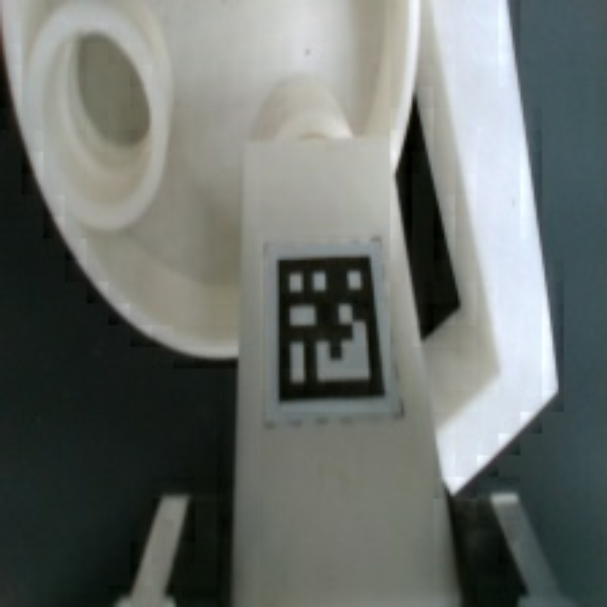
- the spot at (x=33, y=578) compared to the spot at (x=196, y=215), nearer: The spot at (x=196, y=215)
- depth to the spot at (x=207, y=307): 14.6 centimeters
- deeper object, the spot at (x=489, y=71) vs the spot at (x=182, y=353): The spot at (x=182, y=353)
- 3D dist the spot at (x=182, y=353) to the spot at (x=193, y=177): 4.2 centimeters
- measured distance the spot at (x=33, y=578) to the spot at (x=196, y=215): 11.6 centimeters
